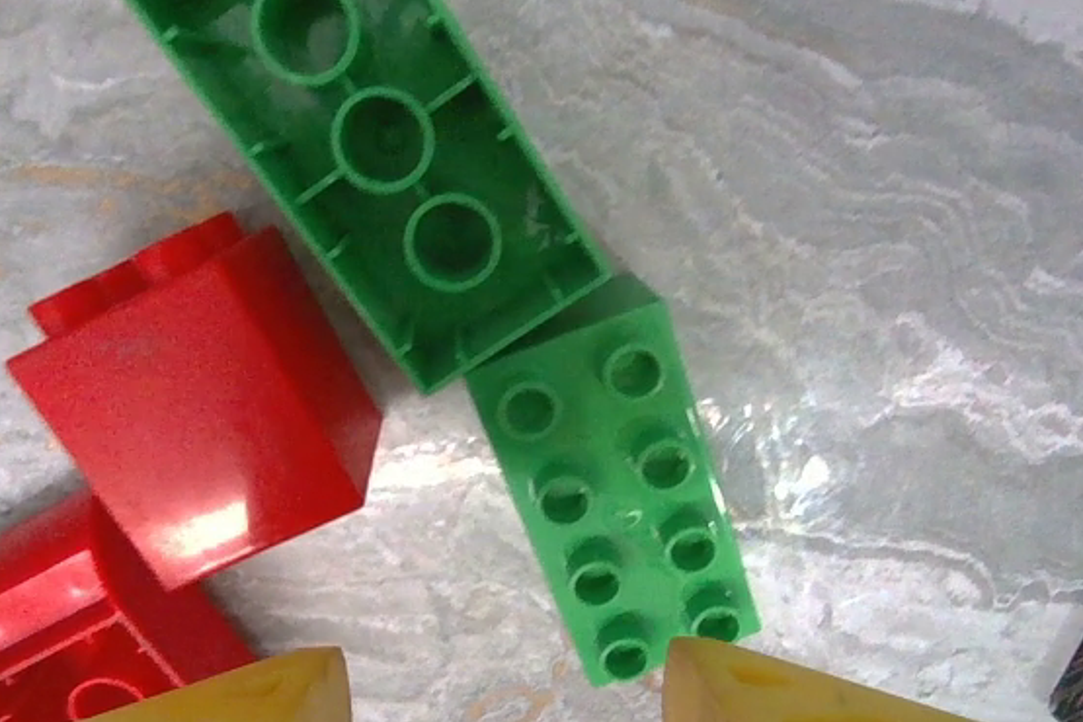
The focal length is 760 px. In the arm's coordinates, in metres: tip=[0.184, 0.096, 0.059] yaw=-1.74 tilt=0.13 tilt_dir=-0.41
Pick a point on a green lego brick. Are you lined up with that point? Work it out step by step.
Green lego brick: pixel (313, 34)
Going straight down, the gripper lands at: (497, 498)
Gap right in the image ≈ -0.026 m
Gap up in the image ≈ 0.079 m
Image right, in the arm's axes = (cos(yaw), sin(yaw)) = (cos(-1.74), sin(-1.74)) = (-0.168, -0.986)
Image up, in the arm's axes = (-sin(yaw), cos(yaw)) = (0.986, -0.168)
Move = gap right * image right + gap up * image up = -0.026 * (-0.168, -0.986) + 0.079 * (0.986, -0.168) = (0.082, 0.012) m
New position = tip + move = (0.184, 0.096) + (0.082, 0.012) = (0.266, 0.108) m
Distance to move = sqrt(0.082^2 + 0.012^2) = 0.083 m
Lined up (within 0.02 m)? 0.083 >= 0.02, so no
